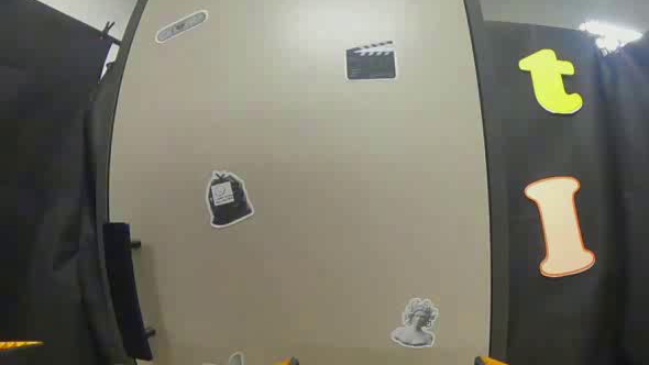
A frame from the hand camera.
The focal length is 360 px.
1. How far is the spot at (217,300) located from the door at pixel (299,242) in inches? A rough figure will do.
4
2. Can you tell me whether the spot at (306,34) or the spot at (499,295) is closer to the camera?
spot at (499,295)
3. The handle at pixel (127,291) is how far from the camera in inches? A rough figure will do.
10
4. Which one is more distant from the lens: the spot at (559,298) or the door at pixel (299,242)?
spot at (559,298)
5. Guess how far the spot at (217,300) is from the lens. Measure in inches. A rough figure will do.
11
